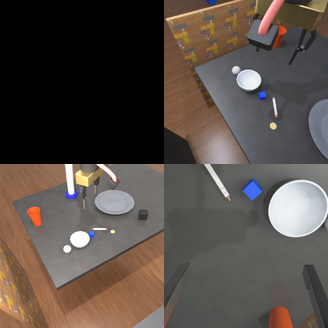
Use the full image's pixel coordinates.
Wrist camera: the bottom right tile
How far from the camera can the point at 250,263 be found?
0.449 m

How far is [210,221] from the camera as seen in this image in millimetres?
398

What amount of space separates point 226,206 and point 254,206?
0.183ft

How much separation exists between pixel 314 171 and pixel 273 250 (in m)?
0.183

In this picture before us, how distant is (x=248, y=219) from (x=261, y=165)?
0.106 metres

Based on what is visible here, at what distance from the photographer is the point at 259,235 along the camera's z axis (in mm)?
408

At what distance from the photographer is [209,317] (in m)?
0.561

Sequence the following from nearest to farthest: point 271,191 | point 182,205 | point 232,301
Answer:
point 271,191
point 182,205
point 232,301

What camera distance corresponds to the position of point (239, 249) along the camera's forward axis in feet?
1.411

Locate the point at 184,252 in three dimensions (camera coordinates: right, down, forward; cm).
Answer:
(-13.9, 1.4, 44.4)

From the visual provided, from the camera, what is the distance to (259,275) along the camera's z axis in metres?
0.466

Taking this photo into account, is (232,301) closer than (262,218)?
No

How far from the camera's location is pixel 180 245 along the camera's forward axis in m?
0.435

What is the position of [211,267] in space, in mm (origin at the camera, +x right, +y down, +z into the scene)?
(-82, 52, 463)

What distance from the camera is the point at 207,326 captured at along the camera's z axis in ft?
1.913

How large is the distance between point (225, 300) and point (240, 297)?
0.044 metres

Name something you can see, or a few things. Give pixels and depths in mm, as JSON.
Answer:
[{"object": "bowl", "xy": [298, 208], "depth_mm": 365}, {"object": "cup", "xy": [280, 322], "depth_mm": 472}, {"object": "cube", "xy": [252, 189], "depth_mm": 333}, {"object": "pencil", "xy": [215, 177], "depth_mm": 342}]
